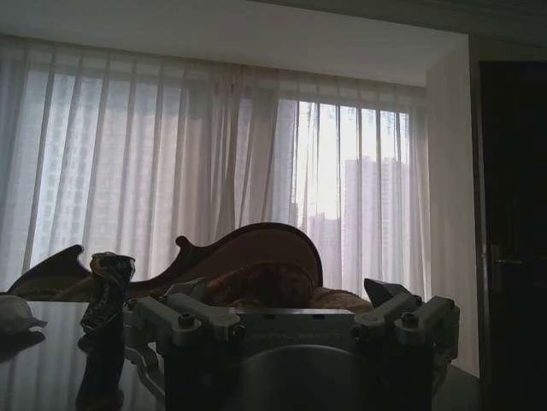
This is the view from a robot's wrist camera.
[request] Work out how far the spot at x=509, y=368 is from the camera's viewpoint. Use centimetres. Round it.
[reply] ~163 cm
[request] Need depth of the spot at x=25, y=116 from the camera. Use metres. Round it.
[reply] ~2.43 m
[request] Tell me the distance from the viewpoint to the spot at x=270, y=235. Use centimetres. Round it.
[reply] ~194 cm
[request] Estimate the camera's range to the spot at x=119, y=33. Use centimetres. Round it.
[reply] ~221 cm
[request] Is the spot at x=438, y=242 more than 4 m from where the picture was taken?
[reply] No
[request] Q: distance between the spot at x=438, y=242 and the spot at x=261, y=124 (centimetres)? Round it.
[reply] ~158 cm
